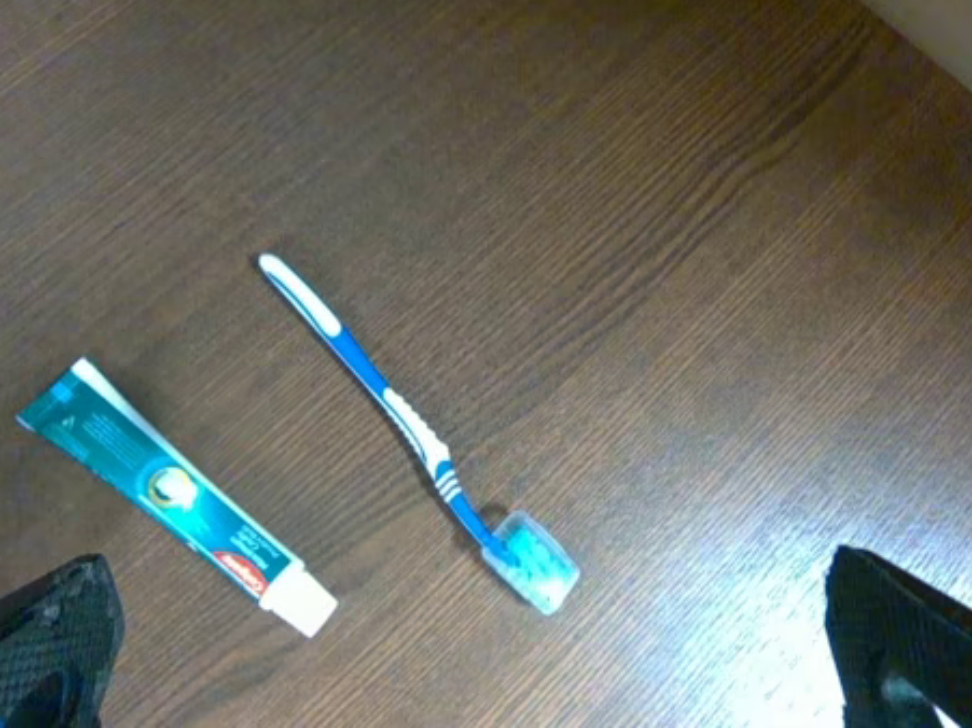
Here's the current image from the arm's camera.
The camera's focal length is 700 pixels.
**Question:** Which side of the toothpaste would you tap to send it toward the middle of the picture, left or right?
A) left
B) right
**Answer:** A)

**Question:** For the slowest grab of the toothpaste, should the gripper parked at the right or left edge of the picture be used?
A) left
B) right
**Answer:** B)

